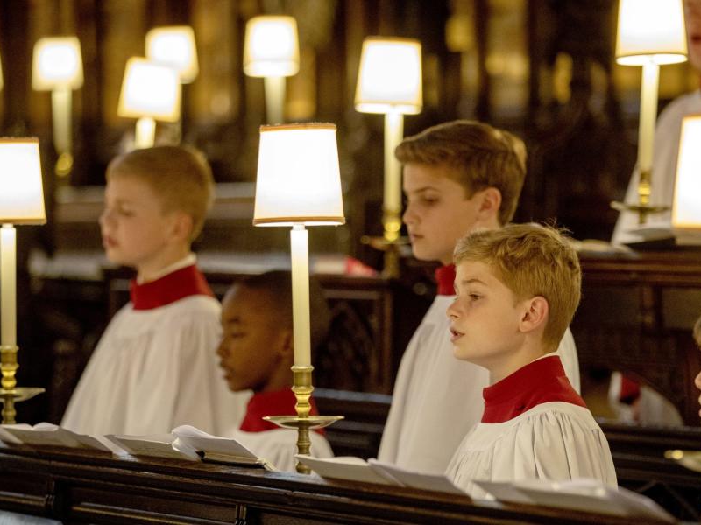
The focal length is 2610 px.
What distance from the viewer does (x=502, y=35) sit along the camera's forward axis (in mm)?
16932

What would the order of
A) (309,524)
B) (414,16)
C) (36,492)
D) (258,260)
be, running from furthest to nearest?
(258,260)
(414,16)
(36,492)
(309,524)

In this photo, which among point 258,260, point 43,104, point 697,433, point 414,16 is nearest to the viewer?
point 697,433

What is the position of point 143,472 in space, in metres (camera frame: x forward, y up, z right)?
(6.39, -0.52, -0.51)

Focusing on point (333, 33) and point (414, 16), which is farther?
point (333, 33)

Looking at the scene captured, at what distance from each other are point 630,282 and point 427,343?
5.62 ft

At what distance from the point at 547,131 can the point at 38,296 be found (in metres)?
3.04

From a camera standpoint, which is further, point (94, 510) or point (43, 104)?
point (43, 104)

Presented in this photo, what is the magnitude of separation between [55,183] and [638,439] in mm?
6945

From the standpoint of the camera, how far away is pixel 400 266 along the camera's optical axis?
36.4 feet

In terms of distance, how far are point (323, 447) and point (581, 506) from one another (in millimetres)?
3313

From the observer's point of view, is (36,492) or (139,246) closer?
(36,492)

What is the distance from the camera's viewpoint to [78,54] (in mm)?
16285

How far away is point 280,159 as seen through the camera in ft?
20.9

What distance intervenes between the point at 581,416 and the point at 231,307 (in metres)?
2.56

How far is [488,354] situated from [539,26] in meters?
10.1

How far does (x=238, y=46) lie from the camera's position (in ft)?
63.8

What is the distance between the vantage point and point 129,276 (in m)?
12.2

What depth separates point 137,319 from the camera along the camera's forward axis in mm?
9787

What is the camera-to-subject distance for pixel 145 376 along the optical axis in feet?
30.9

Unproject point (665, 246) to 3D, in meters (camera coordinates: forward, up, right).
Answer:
(9.49, 0.06, 1.15)

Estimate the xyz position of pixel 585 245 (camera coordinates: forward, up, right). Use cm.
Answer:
(988, 6, 89)

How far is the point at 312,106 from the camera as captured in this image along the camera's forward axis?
18.9m
